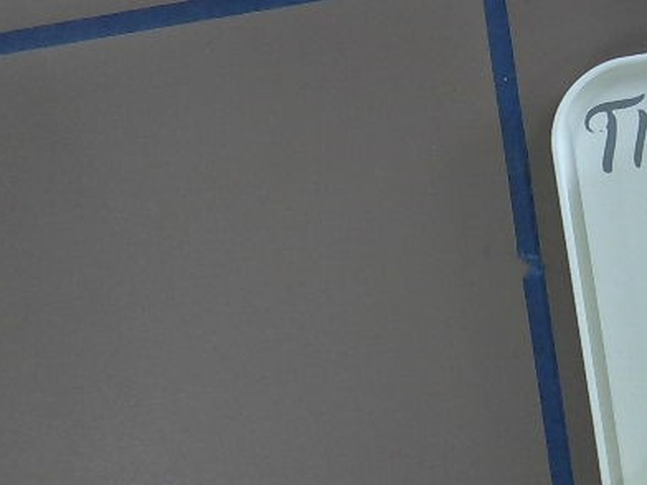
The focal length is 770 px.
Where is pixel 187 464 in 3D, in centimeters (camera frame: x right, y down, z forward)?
(-6.4, 10.5, 37.7)

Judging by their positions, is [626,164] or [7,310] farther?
[7,310]

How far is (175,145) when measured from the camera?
1.166 ft

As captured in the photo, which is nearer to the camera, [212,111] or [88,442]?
[212,111]

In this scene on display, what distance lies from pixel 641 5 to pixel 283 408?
24.3 centimetres

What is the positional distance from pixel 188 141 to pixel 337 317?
0.347 feet

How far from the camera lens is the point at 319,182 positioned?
0.35 meters

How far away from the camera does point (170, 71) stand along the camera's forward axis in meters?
0.35

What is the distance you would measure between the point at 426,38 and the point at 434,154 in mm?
51

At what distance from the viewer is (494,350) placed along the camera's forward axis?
1.148 ft

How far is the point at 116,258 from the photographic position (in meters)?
0.37

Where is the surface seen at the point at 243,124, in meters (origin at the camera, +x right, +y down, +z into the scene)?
(-0.036, -0.054, 0.350)

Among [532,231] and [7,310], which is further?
[7,310]

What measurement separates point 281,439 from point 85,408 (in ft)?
0.31

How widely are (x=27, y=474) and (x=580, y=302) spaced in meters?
0.27

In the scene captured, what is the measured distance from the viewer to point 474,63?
0.33 meters

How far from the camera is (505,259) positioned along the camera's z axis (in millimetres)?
343

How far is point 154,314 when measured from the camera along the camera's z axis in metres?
0.37

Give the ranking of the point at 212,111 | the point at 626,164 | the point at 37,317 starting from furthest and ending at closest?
the point at 37,317 > the point at 212,111 > the point at 626,164

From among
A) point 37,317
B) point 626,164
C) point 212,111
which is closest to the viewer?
point 626,164

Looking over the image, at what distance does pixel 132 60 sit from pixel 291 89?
7.4 cm

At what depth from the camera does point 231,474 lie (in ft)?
1.23

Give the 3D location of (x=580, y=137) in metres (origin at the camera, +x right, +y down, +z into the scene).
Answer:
(0.112, -0.046, 0.328)
